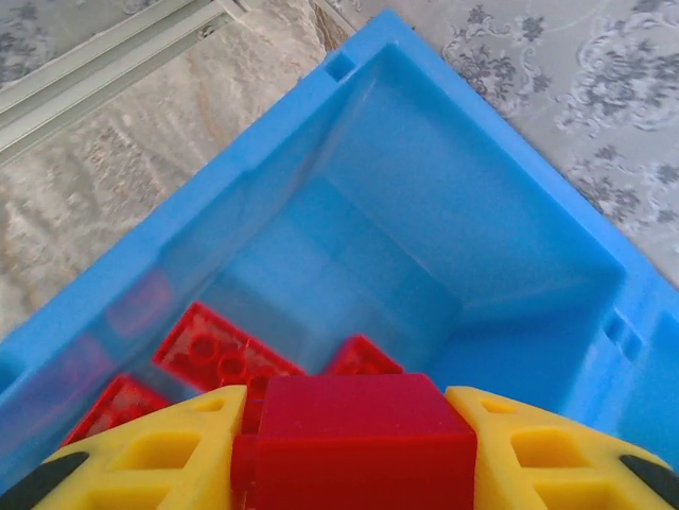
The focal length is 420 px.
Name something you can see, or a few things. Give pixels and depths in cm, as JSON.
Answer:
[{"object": "held brick", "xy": [362, 429], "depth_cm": 6.8}]

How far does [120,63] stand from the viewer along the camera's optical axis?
0.25 metres

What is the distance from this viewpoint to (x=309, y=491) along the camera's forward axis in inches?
2.56

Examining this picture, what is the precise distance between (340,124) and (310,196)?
0.202ft

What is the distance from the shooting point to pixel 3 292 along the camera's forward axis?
0.636 ft

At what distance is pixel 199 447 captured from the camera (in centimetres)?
6.5

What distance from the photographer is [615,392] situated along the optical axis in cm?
15.0

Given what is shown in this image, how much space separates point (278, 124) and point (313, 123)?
1.9 cm

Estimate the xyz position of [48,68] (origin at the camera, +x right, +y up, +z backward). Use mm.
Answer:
(-179, 113, -248)

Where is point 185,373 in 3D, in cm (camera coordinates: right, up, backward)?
(-7.3, -5.4, -19.0)

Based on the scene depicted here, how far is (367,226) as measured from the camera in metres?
0.25

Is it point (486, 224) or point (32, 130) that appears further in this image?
point (32, 130)

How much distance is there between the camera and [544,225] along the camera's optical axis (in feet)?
0.57

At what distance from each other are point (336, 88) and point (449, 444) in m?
0.12

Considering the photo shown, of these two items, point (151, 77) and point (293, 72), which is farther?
point (293, 72)

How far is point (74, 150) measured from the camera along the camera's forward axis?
0.22 meters

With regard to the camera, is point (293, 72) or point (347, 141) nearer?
point (347, 141)

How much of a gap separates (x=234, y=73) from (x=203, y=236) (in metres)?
0.16
